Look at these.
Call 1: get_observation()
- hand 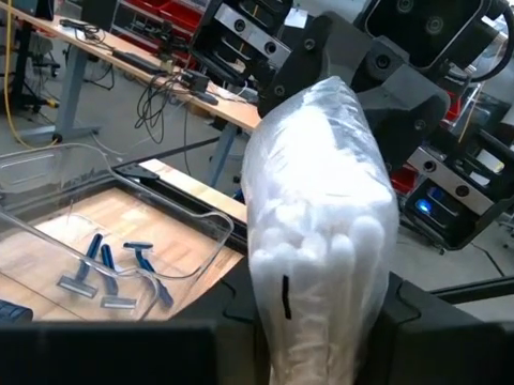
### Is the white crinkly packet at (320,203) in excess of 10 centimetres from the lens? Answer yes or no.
No.

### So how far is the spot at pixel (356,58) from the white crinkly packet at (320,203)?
About 11.6 centimetres.

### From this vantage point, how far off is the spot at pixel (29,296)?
About 37.0 centimetres.

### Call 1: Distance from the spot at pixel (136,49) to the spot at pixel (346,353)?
About 266.0 centimetres.

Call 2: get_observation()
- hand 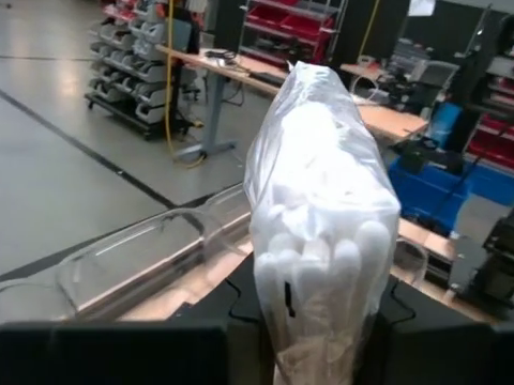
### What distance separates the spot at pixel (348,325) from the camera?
About 6.2 centimetres.

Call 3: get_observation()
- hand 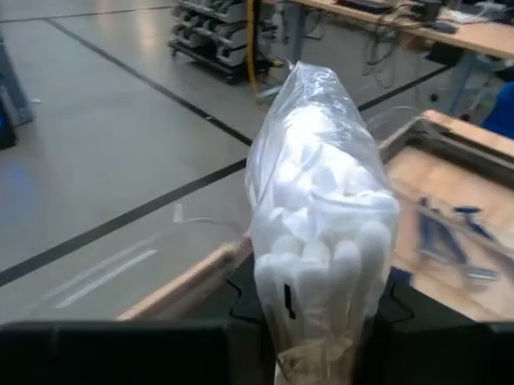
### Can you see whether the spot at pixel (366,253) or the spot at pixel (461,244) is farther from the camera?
The spot at pixel (461,244).

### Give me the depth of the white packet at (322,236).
About 6.1 centimetres.

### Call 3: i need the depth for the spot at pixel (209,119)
About 240.6 centimetres.

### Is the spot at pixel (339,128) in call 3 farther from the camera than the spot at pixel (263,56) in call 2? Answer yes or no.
No.

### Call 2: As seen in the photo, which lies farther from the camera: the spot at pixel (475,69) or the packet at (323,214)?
The spot at pixel (475,69).

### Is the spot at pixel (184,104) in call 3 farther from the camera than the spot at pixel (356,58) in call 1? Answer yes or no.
Yes.

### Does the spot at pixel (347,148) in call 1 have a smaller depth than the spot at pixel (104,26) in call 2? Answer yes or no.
Yes.

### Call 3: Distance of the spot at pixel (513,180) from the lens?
About 50.9 centimetres.

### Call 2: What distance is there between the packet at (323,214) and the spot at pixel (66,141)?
About 291.6 centimetres.

